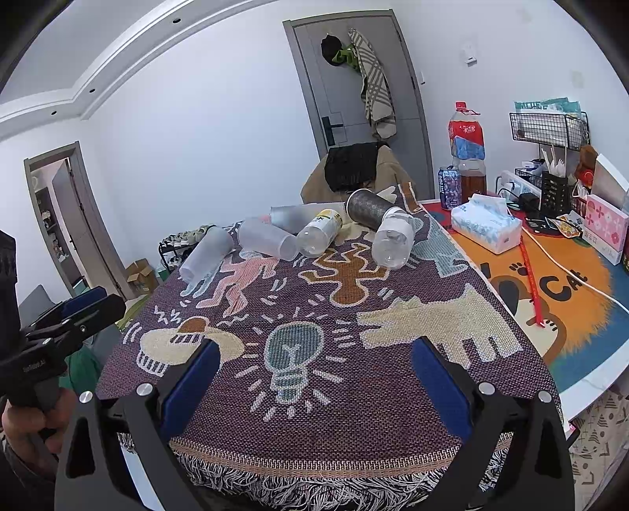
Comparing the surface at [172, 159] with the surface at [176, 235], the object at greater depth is the surface at [176, 235].
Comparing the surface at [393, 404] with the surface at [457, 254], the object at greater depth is the surface at [457, 254].
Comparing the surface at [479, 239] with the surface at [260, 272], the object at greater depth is the surface at [260, 272].
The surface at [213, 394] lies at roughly 25.1 cm from the camera.
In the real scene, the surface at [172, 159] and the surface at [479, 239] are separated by 229.9 cm, point to point.
